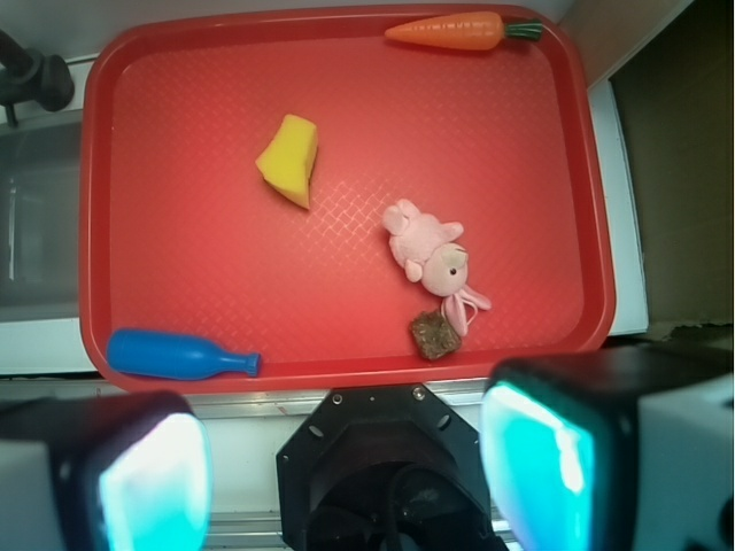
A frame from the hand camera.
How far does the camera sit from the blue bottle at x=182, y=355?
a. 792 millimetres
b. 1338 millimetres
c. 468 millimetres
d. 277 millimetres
d.
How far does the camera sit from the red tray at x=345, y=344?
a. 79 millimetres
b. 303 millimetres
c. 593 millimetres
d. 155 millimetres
b.
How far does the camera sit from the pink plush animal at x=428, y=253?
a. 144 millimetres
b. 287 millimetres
b.
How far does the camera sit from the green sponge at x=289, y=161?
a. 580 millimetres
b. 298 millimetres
b.
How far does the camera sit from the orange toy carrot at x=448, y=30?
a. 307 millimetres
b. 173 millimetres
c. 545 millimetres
a.
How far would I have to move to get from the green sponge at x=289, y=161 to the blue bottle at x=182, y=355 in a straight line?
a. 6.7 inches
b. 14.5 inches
a.
